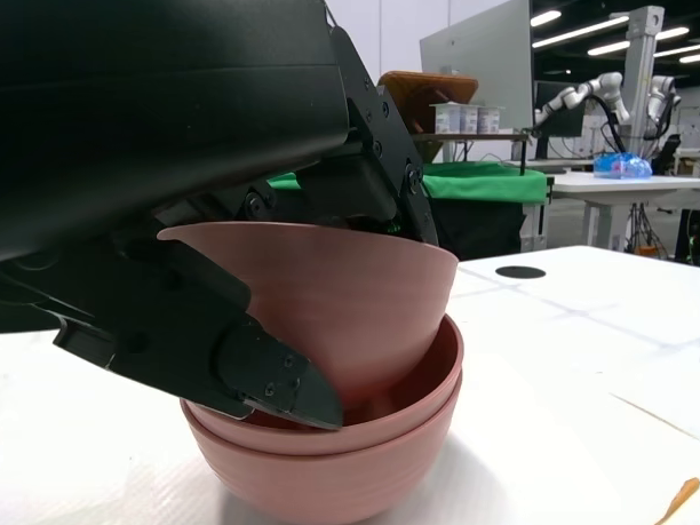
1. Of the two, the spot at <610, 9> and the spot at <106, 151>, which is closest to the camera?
the spot at <106, 151>
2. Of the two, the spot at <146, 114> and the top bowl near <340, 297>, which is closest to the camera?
the spot at <146, 114>
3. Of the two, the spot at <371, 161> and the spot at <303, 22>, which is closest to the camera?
the spot at <303, 22>
